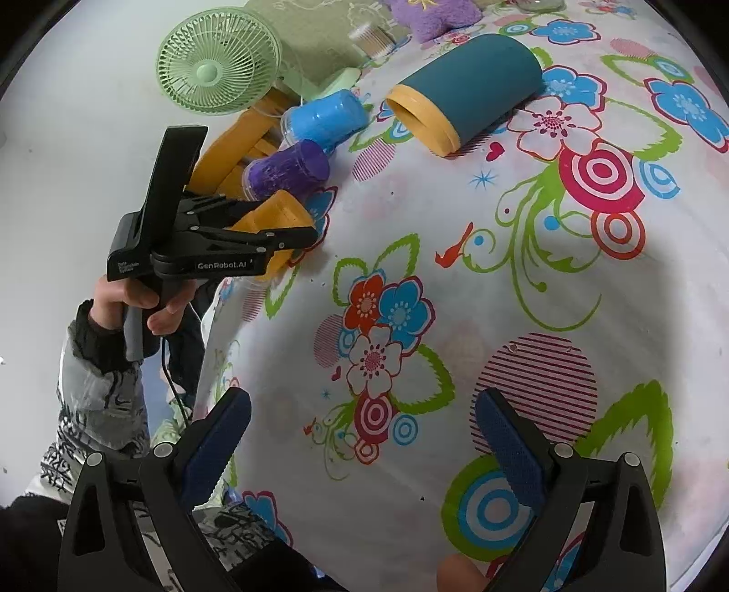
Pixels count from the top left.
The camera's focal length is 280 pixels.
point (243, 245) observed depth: 18.2 centimetres
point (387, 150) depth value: 22.2 centimetres
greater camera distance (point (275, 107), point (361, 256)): Point (275, 107)
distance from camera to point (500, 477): 9.3 centimetres
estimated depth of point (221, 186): 81.4 centimetres
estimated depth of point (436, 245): 15.5 centimetres
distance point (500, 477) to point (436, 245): 12.6 centimetres
